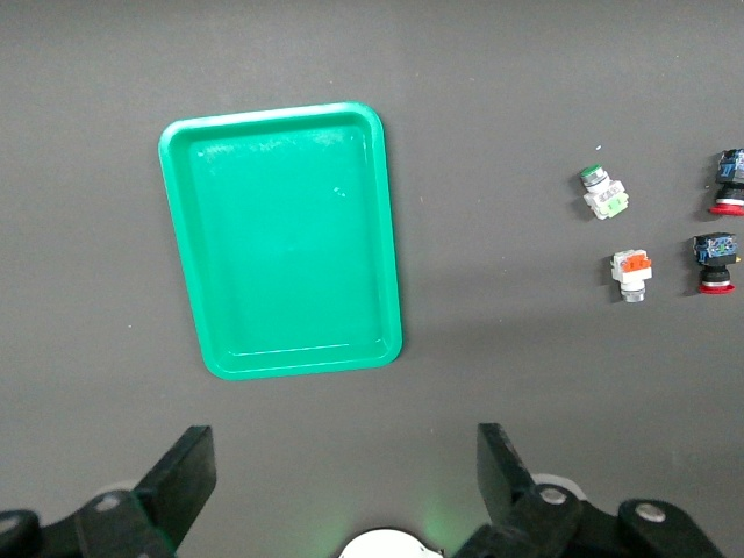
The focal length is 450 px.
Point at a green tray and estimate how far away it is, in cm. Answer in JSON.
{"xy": [285, 237], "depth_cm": 57.5}
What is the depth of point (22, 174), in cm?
55.2
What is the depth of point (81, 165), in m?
0.551
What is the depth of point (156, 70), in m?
0.524
